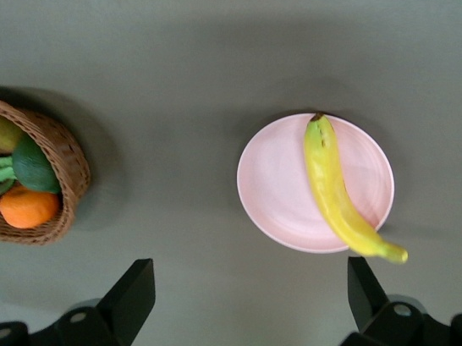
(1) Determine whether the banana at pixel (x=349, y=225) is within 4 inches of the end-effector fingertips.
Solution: No.
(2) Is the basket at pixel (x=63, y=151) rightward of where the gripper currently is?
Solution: No.
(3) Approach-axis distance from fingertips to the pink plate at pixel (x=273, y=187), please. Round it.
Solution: Approx. 11 inches.
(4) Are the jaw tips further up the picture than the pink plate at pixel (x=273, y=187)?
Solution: No.
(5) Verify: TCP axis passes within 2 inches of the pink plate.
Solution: Yes.
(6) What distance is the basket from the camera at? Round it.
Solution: Approx. 18 inches.
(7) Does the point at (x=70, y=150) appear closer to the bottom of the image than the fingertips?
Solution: No.
